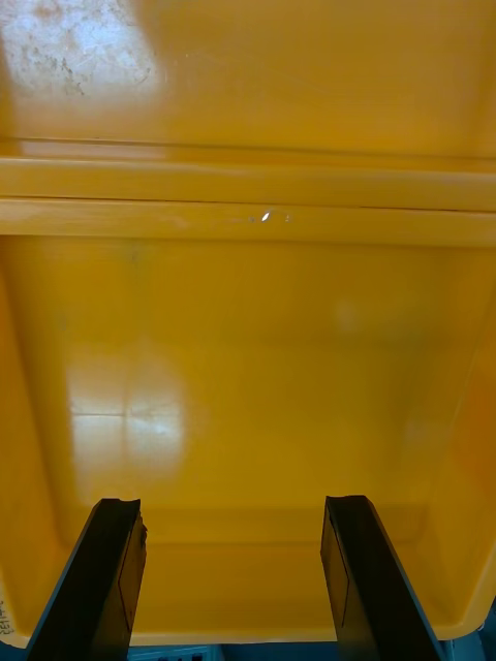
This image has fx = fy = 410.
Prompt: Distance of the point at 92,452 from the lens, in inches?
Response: roughly 11.6 inches

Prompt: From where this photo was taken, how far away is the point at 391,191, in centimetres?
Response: roughly 16.4 centimetres

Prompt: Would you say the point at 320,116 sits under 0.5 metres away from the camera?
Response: yes

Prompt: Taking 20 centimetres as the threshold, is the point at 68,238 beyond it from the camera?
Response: no

